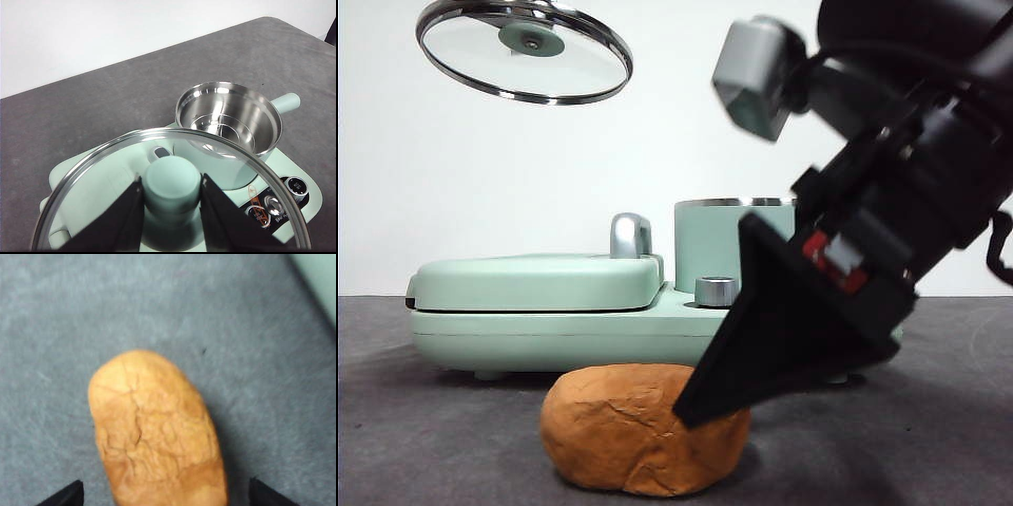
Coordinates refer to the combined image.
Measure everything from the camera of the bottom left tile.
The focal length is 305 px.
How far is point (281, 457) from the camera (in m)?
0.160
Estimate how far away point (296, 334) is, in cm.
18.9
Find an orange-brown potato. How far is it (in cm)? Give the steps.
Position in the image: (157, 445)
Edges: (104, 466), (214, 430)
Size in pixels = sqrt((214 - 104)^2 + (466 - 430)^2) = 116 px
True size: about 4.7 cm
Distance from the camera = focal length * true size / size in pixels = 305 * 4.7 / 116 = 12.4 cm
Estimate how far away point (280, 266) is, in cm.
21.1
